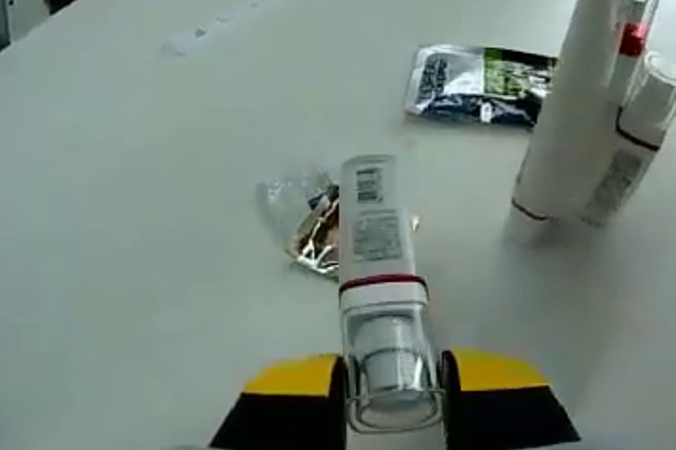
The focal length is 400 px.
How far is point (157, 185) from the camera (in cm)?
27.5
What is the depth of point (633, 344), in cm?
18.7
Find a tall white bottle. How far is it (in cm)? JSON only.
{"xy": [564, 164], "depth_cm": 17.9}
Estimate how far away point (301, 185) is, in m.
0.27
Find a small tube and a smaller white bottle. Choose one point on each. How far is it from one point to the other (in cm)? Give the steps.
Small tube: at (391, 351), depth ≈ 10.3 cm
Smaller white bottle: at (661, 82), depth ≈ 15.7 cm
Offset across the image ≈ 15.7 cm
Depth offset = 15.7 - 10.3 = 5.4 cm
Total distance = sqrt(offset across the image^2 + depth offset^2) = sqrt(15.7^2 + 5.4^2) = 16.6 cm
